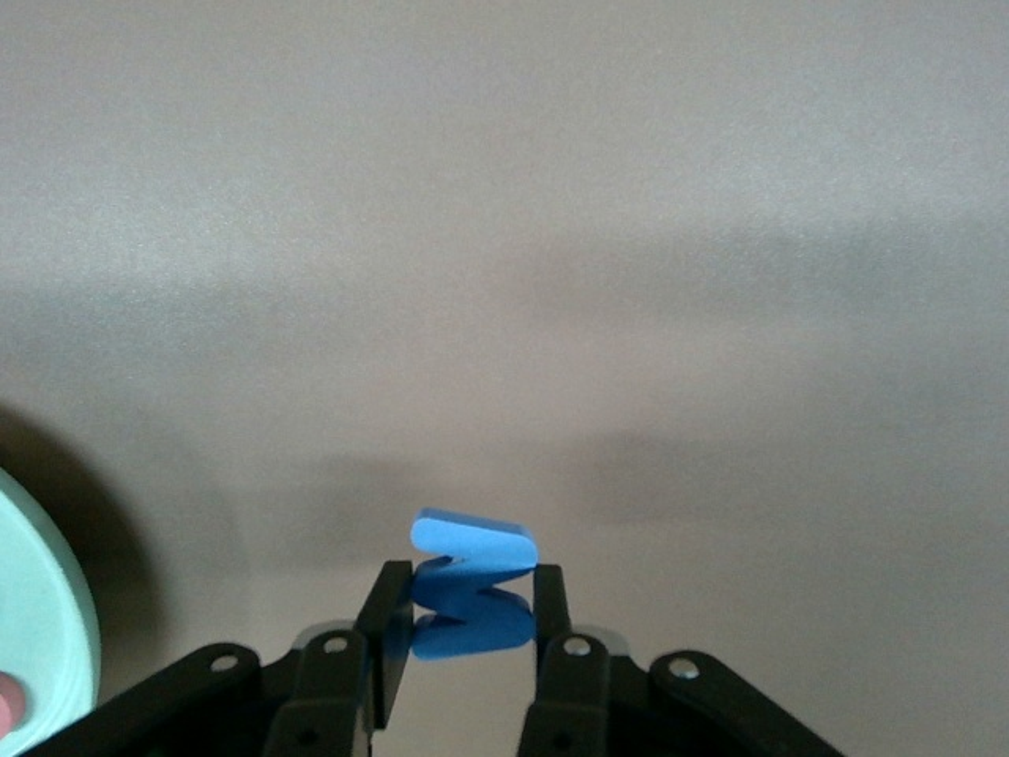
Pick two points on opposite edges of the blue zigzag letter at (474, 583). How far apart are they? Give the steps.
True size ≈ 3.4 cm
Endpoints: (474, 516), (474, 653)
Size in the image = 653 - 516 = 137 px
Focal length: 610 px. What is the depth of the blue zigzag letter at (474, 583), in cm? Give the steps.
Distance = focal length · true size / size in the image = 610 · 3.4 / 137 = 15.1 cm
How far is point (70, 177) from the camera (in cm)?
21.8
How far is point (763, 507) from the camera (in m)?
0.246
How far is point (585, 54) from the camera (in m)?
0.211
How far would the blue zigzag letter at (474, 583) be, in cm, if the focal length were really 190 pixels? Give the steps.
Distance = focal length · true size / size in the image = 190 · 3.4 / 137 = 4.7 cm
